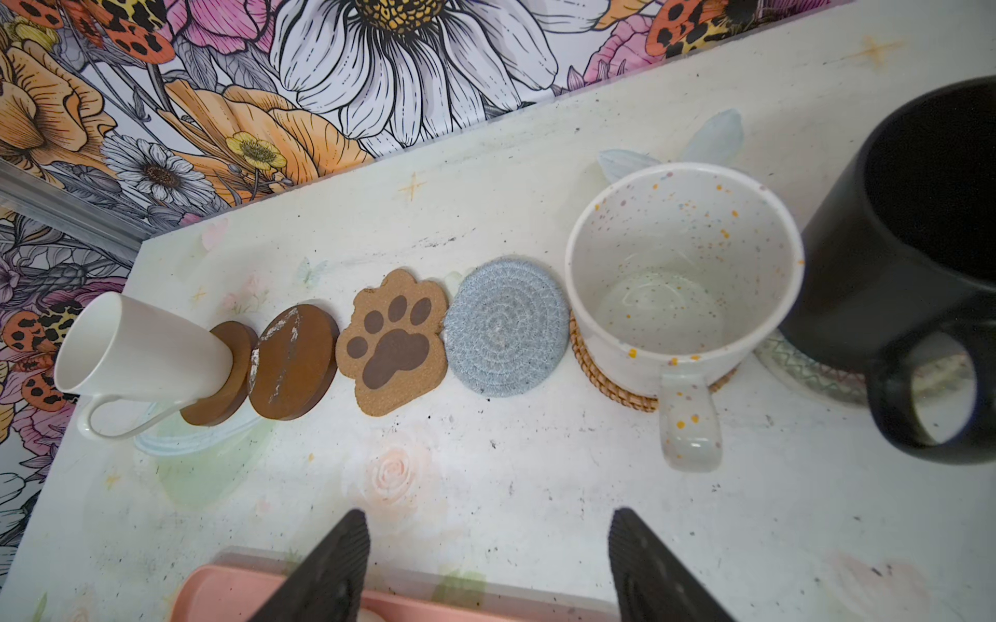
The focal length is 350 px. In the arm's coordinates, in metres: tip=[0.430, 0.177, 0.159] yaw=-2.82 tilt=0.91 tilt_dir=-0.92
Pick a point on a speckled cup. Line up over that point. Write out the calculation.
Speckled cup: pixel (682, 244)
Spot straight below the gripper: (572, 498)
Offset right in the image ≈ 0.083 m
Offset up in the image ≈ 0.128 m
Image right, in the arm's axes = (cos(yaw), sin(yaw)) = (cos(-2.82), sin(-2.82)) = (-0.949, -0.316)
Image up, in the arm's axes = (-sin(yaw), cos(yaw)) = (0.316, -0.949)
Move = offset right × image right + offset up × image up = 0.083 × (-0.949, -0.316) + 0.128 × (0.316, -0.949) = (-0.038, -0.148) m
New position = tip + move = (0.430, 0.177) + (-0.038, -0.148) = (0.392, 0.029) m
Distance to move = √((-0.038)² + (-0.148)²) = 0.153 m
Lined up before the move (within 0.02 m)? 0.153 ≥ 0.02, so no
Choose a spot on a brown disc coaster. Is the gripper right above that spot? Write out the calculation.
Brown disc coaster: pixel (292, 377)
Spot straight below the gripper: (572, 498)
Offset right in the image ≈ -0.254 m
Offset up in the image ≈ 0.096 m
Image right, in the arm's axes = (cos(yaw), sin(yaw)) = (cos(-2.82), sin(-2.82)) = (-0.949, -0.316)
Image up, in the arm's axes = (-sin(yaw), cos(yaw)) = (0.316, -0.949)
Move = offset right × image right + offset up × image up = -0.254 × (-0.949, -0.316) + 0.096 × (0.316, -0.949) = (0.271, -0.011) m
New position = tip + move = (0.430, 0.177) + (0.271, -0.011) = (0.701, 0.166) m
Distance to move = √(0.271² + (-0.011)²) = 0.271 m
Lined up (within 0.02 m)? 0.271 ≥ 0.02, so no
